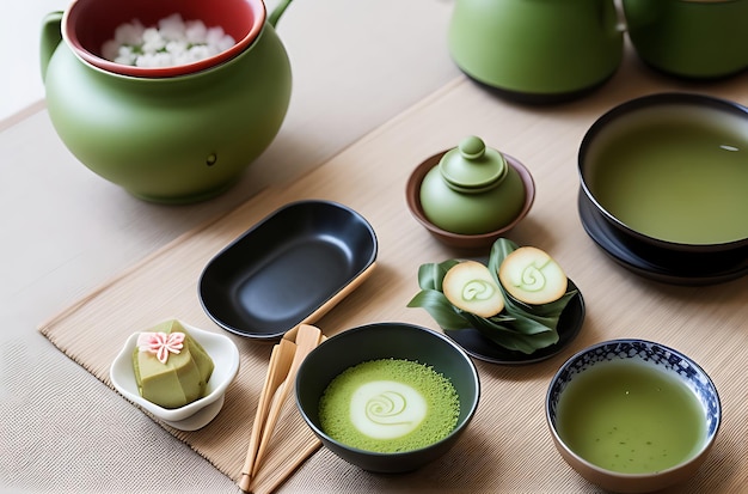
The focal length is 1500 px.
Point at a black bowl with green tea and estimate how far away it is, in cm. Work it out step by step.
Position in the image: (388, 396)
Edge pixels: (298, 396), (479, 396)
Apparent size = 479 − 298 = 181 px
Physical size ≈ 11.9 cm
Distance = focal length × physical size ÷ apparent size = 1500 × 11.9 ÷ 181 = 98.6 cm
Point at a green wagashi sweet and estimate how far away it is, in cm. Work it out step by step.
Position in the image: (171, 366)
Edge pixels: (153, 327), (187, 403)
Apparent size = √((187 − 153)² + (403 − 327)²) = 83 px
Physical size ≈ 5.5 cm
Distance = focal length × physical size ÷ apparent size = 1500 × 5.5 ÷ 83 = 99.4 cm
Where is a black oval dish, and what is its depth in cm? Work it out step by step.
Position in the image: (287, 269)
Edge pixels: (206, 312), (371, 226)
Apparent size = √((371 − 206)² + (312 − 226)²) = 186 px
Physical size ≈ 13.8 cm
Distance = focal length × physical size ÷ apparent size = 1500 × 13.8 ÷ 186 = 111.3 cm
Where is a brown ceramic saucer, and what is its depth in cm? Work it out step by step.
Position in the image: (459, 237)
Edge pixels: (408, 205), (529, 208)
Apparent size = √((529 − 408)² + (208 − 205)²) = 121 px
Physical size ≈ 9.0 cm
Distance = focal length × physical size ÷ apparent size = 1500 × 9.0 ÷ 121 = 111.6 cm
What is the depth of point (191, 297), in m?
1.100
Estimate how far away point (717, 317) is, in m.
1.061
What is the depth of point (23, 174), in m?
1.214
